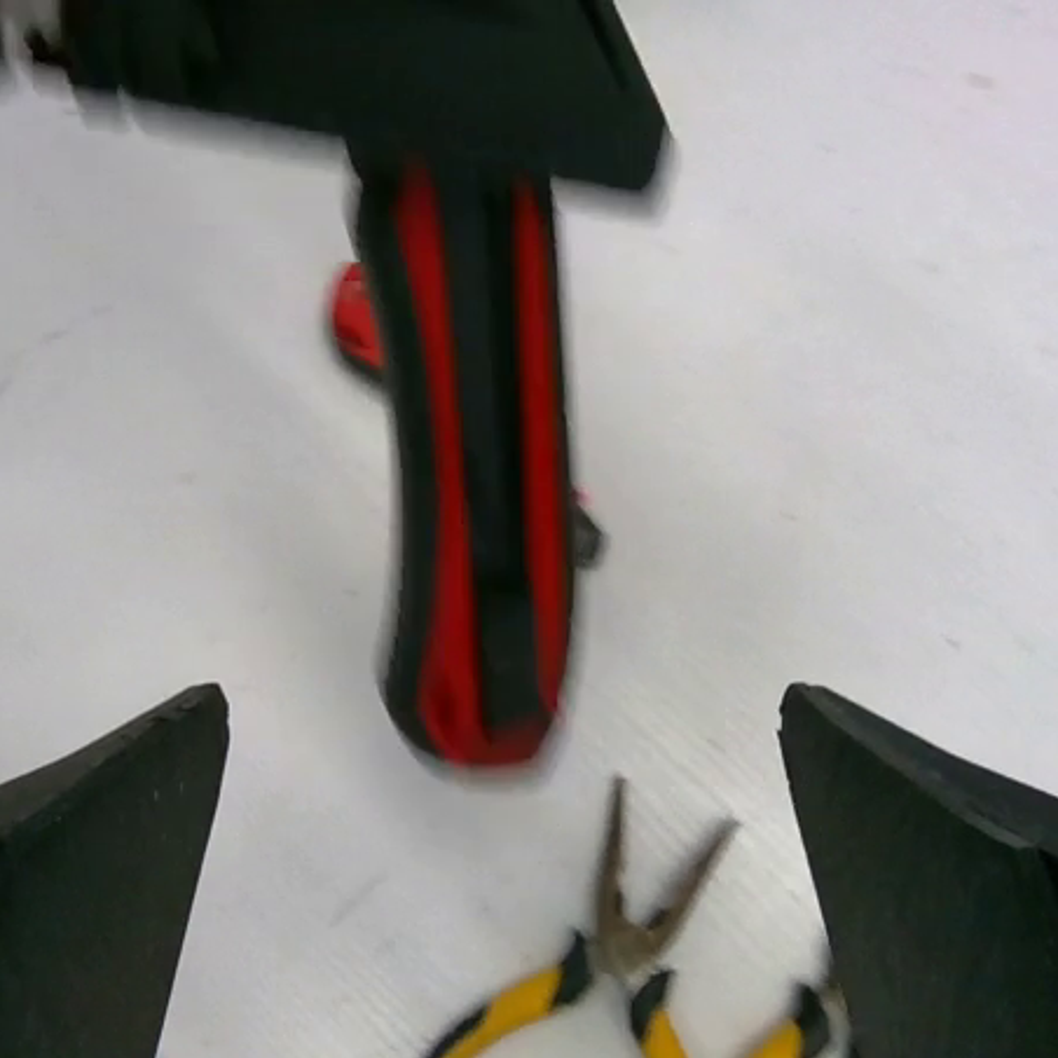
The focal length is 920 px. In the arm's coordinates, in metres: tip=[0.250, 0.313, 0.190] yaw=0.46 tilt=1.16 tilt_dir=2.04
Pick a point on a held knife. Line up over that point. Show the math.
Held knife: at (466, 469)
Spot straight below the gripper: (510, 748)
Gap right in the picture ≈ -0.006 m
Gap up in the picture ≈ 0.043 m
Picture right, in the arm's axes = (cos(yaw), sin(yaw)) = (cos(0.46), sin(0.46)) = (0.896, 0.444)
Picture up, in the arm's axes = (-sin(yaw), cos(yaw)) = (-0.444, 0.896)
Move = gap right × picture right + gap up × picture up = -0.006 × (0.896, 0.444) + 0.043 × (-0.444, 0.896) = (-0.024, 0.036) m
Target = tip + move = (0.250, 0.313) + (-0.024, 0.036) = (0.226, 0.349) m
Length of the move = √((-0.024)² + 0.036²) = 0.043 m
Lined up before moving (within 0.02 m)? 0.043 ≥ 0.02, so no
